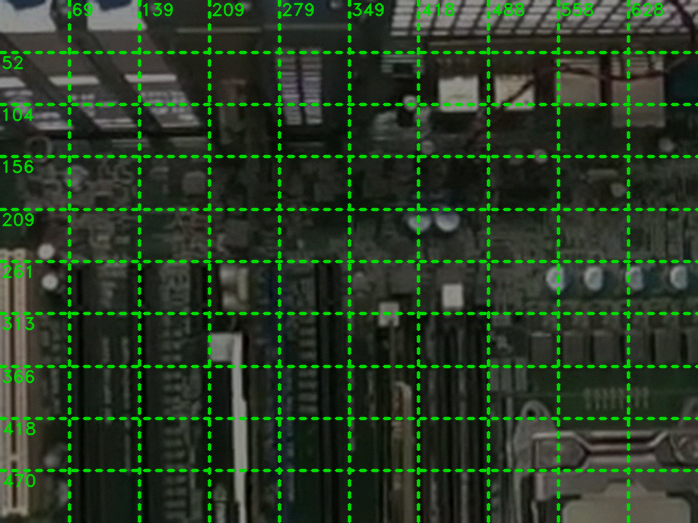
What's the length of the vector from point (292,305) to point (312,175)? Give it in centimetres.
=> 4.4
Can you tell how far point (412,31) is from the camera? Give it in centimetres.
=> 29.6
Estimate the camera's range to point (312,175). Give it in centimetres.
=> 33.5
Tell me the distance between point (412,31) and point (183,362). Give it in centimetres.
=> 12.9
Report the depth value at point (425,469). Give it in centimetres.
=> 32.4
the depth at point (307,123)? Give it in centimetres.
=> 31.9
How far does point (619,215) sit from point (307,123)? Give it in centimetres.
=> 11.0
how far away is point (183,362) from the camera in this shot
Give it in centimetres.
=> 32.6
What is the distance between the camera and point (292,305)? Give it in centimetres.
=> 33.1
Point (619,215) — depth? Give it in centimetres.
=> 33.6
